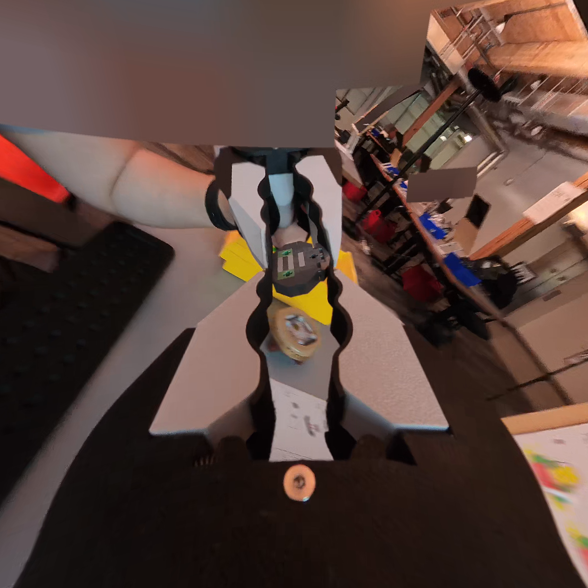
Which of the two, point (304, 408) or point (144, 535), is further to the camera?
point (304, 408)

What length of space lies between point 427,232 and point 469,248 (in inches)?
22.80

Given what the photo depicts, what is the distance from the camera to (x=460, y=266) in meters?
2.067

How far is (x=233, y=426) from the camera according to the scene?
0.068 meters

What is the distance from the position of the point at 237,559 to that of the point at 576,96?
225.91 inches

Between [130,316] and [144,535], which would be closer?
[144,535]

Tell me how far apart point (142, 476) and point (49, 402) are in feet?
0.922

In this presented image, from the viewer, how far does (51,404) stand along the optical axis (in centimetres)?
25.5

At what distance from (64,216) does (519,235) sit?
12.616ft

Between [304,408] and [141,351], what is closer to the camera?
[141,351]

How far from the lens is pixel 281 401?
1.394 ft

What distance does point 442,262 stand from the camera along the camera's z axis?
2210 mm

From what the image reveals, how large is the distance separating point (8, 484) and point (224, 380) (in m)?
0.270

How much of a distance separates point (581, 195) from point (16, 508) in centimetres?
408.5

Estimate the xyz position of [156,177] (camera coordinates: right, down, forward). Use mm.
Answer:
(-179, -154, 364)

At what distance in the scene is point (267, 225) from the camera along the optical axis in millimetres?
165

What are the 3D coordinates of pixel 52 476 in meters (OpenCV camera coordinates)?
(-0.206, 0.156, 0.241)

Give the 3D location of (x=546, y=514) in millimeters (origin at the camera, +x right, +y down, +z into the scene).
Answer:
(46, 40, 47)

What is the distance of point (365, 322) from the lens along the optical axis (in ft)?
0.311

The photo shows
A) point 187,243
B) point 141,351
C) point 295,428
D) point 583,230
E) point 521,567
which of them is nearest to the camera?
point 521,567

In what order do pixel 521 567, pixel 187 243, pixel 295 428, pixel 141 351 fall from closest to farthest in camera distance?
pixel 521 567 < pixel 141 351 < pixel 295 428 < pixel 187 243

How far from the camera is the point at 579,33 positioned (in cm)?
348.0

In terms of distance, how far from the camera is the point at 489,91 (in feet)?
8.039
